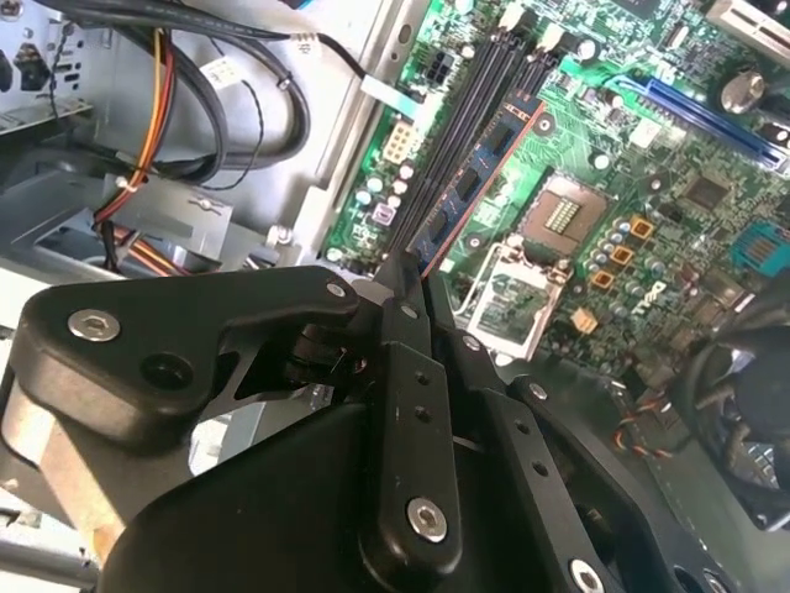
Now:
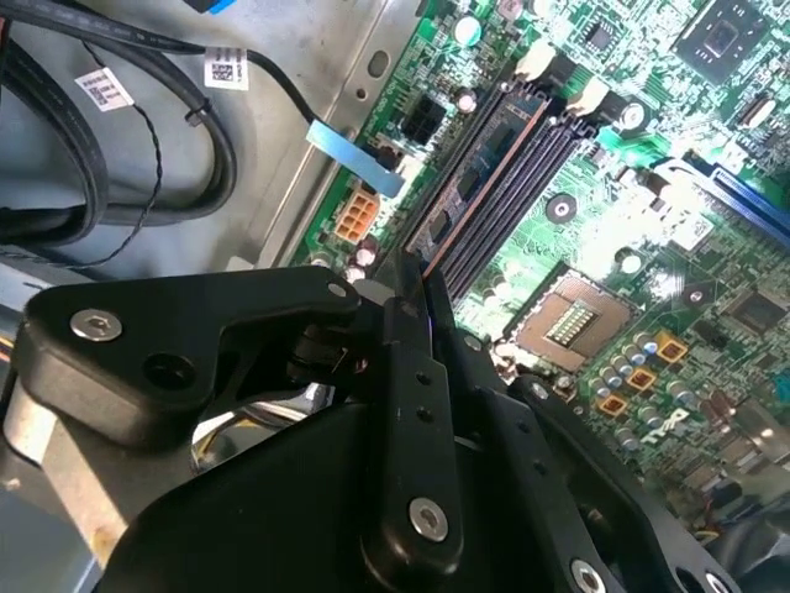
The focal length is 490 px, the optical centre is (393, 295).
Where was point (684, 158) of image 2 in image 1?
[629, 76]
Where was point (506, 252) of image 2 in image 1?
[508, 163]
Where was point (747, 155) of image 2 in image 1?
[676, 69]
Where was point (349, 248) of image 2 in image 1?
[394, 170]
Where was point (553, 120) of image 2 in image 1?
[529, 58]
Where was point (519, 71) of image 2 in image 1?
[501, 25]
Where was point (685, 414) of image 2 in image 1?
[663, 286]
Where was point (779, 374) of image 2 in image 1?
[733, 245]
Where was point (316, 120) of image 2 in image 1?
[367, 75]
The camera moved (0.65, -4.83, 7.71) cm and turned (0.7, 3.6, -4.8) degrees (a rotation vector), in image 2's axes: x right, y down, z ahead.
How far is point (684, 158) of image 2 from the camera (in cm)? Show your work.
Match in image 1: (629, 76)
Lens distortion: small
Corrected for the turn = (629, 76) rotated by (-0.7, -3.6, 4.8) degrees = (608, 108)
Disparity in x = 608 - 684 = -76 px
Pixels from centre = 608 - 393 = 215 px
Depth = (focal length · move right - pixels from centre · move ahead) / disparity = (490 · 0.65 - 215 · 7.71) / (-76) = (318.5 - 1657.65) / (-76) = -1339.15 / (-76) = 17.6 cm
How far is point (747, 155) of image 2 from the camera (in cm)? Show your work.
Match in image 1: (676, 69)
Lens distortion: small
Corrected for the turn = (676, 69) rotated by (-0.7, -3.6, 4.8) degrees = (652, 106)
Disparity in x = 652 - 747 = -95 px
Pixels from centre = 652 - 393 = 259 px
Depth = (focal length · move right - pixels from centre · move ahead) / disparity = (490 · 0.65 - 259 · 7.71) / (-95) = (318.5 - 1996.89) / (-95) = -1678.39 / (-95) = 17.7 cm
